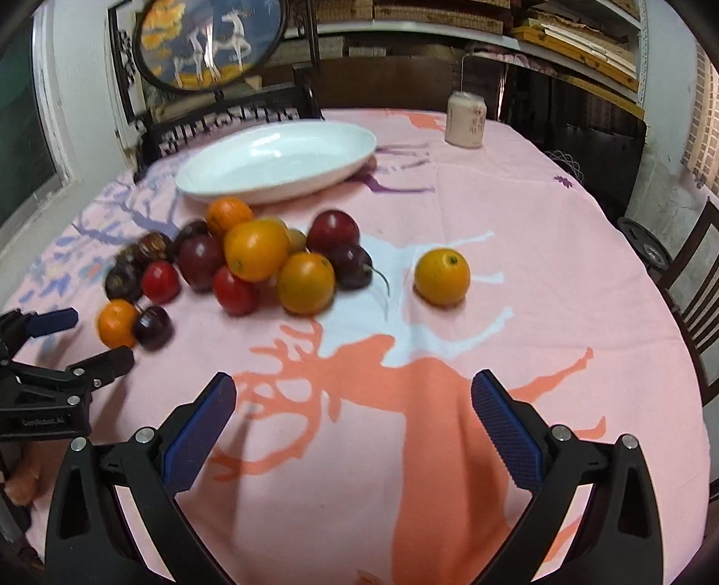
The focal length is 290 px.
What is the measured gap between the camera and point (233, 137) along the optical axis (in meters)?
0.369

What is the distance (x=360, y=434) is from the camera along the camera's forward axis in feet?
0.410

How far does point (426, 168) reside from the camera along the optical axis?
31.9 centimetres

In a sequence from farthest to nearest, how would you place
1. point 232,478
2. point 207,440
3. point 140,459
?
point 232,478
point 207,440
point 140,459

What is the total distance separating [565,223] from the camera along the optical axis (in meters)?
0.243

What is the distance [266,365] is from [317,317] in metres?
0.043

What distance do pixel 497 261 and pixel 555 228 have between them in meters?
0.107

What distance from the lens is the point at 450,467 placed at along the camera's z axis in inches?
4.31

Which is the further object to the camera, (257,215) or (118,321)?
(257,215)

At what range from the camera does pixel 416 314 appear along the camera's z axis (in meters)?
0.174

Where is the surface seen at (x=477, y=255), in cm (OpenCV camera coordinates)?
(9.3, -2.9, 20.9)

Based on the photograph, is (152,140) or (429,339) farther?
(152,140)

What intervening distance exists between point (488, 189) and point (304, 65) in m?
0.426

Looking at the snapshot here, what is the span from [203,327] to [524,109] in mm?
3006

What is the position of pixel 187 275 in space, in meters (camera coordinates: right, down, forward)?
(-0.125, -0.012, 0.180)

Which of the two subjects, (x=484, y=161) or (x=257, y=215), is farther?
(x=484, y=161)

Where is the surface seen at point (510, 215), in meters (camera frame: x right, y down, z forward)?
(0.152, -0.077, 0.250)

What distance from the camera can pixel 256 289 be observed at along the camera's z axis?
17.6 centimetres

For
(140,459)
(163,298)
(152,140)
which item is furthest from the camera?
(152,140)

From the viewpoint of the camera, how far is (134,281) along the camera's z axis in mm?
180

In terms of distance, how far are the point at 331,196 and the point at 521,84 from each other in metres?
3.045

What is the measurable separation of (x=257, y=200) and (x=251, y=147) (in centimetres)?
21.0

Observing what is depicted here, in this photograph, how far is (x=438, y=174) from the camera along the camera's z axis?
0.308 meters
